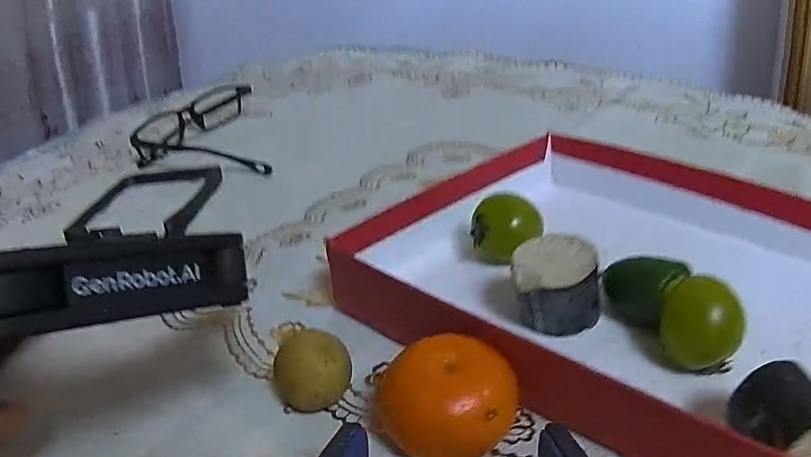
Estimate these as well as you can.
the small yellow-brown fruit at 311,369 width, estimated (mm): 30
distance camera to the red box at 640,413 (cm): 18
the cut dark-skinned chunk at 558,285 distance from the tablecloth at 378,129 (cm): 31
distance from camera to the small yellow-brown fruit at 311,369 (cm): 21
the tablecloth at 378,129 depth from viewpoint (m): 0.50
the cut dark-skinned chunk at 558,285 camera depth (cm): 23
